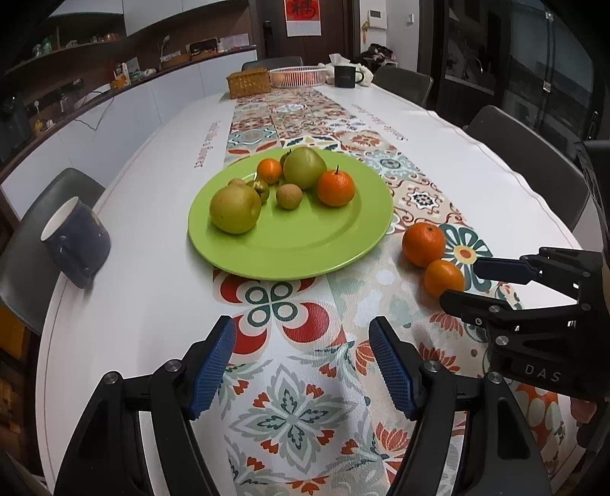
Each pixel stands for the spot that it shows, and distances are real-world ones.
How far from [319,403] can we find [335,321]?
0.062 metres

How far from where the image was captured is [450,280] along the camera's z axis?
0.511 feet

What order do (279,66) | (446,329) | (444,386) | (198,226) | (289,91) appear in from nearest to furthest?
(444,386), (446,329), (198,226), (289,91), (279,66)

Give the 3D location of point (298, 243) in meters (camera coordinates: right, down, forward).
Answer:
(-0.004, -0.014, 0.216)

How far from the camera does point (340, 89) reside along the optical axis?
71.1 cm

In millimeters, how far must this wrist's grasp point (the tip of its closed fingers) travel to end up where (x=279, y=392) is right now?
58

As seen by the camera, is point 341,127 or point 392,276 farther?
point 341,127

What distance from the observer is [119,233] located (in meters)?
0.261

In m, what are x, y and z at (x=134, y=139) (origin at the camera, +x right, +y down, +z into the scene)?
(-1.082, -0.774, 1.068)

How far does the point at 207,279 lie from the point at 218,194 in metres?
0.079

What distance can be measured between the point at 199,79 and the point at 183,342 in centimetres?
202.2

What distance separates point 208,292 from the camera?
0.639 feet

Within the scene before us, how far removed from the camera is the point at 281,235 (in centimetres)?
22.4

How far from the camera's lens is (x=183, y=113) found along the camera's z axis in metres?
0.683

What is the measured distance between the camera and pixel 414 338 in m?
0.157

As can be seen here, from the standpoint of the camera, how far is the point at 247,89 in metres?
0.691

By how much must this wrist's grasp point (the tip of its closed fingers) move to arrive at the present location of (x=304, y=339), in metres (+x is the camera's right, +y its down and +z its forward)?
(0.002, 0.024, 0.034)

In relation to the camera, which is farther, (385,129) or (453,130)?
(453,130)

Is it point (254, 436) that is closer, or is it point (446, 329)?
point (254, 436)

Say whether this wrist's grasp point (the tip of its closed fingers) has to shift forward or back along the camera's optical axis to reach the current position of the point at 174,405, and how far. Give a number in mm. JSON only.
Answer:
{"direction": "back", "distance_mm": 76}

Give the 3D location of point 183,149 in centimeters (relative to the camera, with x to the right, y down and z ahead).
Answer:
(-25.4, -23.4, 41.5)

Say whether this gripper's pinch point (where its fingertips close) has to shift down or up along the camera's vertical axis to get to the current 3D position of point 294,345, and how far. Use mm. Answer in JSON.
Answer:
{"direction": "down", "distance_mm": 27}

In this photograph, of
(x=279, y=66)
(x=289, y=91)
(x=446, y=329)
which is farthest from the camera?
(x=279, y=66)

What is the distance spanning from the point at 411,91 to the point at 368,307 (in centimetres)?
86.6

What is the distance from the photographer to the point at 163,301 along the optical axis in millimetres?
189

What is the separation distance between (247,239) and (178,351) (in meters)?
0.121

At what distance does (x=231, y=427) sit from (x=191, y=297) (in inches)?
4.57
